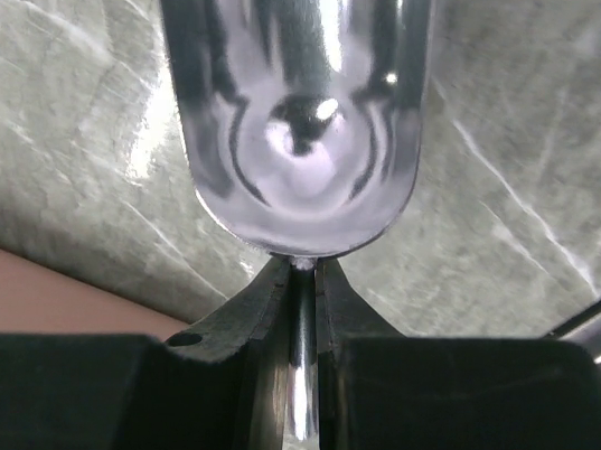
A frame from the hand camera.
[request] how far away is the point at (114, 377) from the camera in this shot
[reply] 3.7 centimetres
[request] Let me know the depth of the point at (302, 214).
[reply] 10.7 centimetres
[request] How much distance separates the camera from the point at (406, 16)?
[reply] 8.4 centimetres
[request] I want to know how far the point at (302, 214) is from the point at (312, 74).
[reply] 3.4 centimetres
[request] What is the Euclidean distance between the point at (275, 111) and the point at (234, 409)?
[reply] 5.8 centimetres
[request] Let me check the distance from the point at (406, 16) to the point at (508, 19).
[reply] 5.2 centimetres
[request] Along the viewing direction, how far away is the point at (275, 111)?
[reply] 9.4 centimetres
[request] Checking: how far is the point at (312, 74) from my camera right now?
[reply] 8.9 centimetres
